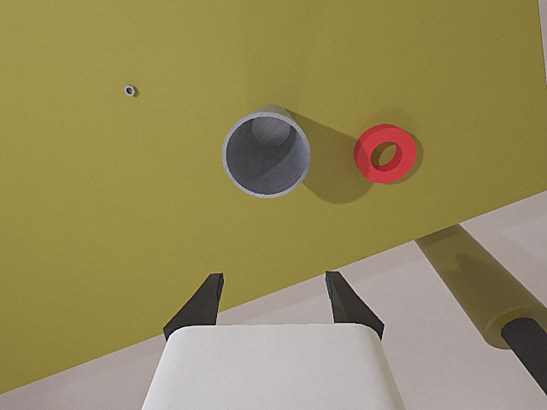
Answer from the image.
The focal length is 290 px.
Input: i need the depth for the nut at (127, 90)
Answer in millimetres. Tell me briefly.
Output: Roughly 295 mm from the viewpoint.
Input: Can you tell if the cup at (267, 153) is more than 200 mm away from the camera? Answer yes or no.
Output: yes
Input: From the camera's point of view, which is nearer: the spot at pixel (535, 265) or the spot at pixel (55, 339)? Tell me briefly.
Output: The spot at pixel (55, 339) is in front.
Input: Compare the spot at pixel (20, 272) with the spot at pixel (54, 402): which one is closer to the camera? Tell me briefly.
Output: The closer one is the spot at pixel (20, 272).
